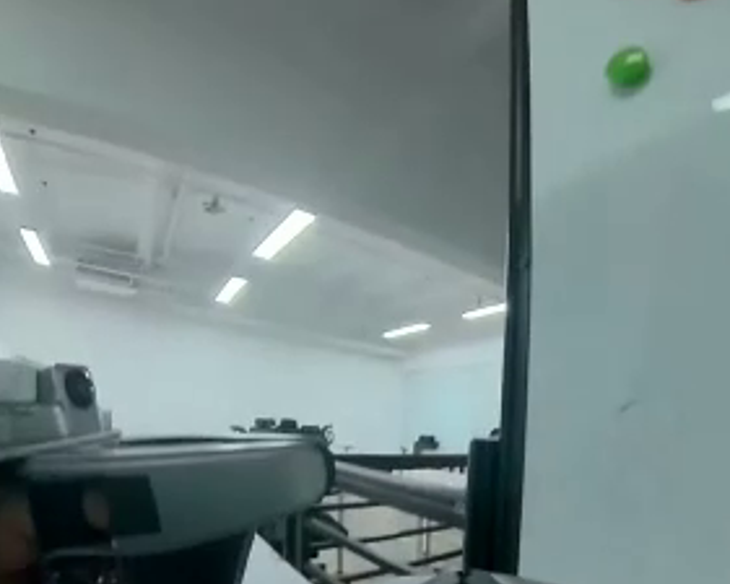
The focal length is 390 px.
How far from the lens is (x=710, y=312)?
129mm

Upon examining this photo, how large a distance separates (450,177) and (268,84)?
106.5 cm

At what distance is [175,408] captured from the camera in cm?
534.9

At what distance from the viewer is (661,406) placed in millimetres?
138

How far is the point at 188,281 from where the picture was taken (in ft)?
18.685

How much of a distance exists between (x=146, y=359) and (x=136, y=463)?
609.0 centimetres

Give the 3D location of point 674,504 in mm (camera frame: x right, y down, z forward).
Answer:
(131, 89, 117)

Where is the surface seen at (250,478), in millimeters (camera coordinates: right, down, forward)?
(-40, 58, 121)

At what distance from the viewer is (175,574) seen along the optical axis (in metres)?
0.130

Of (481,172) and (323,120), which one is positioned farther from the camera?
(481,172)

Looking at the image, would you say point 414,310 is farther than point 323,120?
Yes

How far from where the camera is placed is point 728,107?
140 millimetres

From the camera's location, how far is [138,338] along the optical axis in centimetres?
542.0

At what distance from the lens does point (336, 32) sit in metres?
2.029

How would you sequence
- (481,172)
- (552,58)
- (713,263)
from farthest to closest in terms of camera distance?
(481,172)
(552,58)
(713,263)

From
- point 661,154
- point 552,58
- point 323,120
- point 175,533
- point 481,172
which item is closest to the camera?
point 175,533

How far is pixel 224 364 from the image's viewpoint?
5678mm

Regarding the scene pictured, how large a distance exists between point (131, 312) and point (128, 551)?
6271mm

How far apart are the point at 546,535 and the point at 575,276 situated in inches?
5.95

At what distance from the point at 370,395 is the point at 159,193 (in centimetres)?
371.3

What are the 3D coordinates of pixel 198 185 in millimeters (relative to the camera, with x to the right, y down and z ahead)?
(-1737, -1126, 4238)

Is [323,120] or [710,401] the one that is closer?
[710,401]

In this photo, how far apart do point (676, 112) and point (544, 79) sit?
12.5 cm
